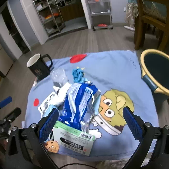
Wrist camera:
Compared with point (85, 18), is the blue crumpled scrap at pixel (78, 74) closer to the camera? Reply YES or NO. YES
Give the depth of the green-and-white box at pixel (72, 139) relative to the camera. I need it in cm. The camera is 15.1 centimetres from the green-and-white box at pixel (72, 139).
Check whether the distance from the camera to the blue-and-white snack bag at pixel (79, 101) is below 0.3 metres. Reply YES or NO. YES
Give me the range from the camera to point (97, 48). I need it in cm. The camera is 80.3 centimetres from point (97, 48).
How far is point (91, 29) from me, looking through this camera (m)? Somewhere near 1.206 metres.
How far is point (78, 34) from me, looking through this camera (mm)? Point (78, 34) sits about 1205 millimetres away.
